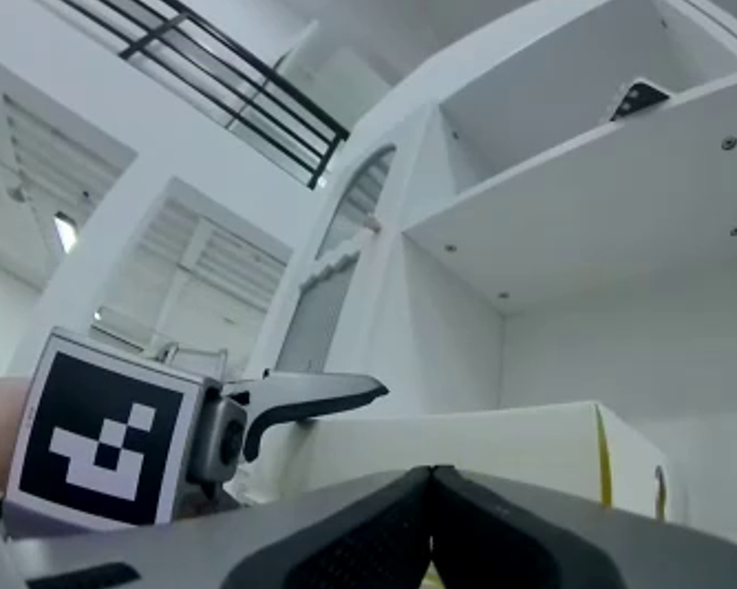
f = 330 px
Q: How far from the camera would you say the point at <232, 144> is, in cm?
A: 176.7cm
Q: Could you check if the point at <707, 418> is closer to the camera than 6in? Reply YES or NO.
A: NO
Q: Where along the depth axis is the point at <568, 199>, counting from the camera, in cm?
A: 27.8cm
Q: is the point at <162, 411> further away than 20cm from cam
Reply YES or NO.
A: NO
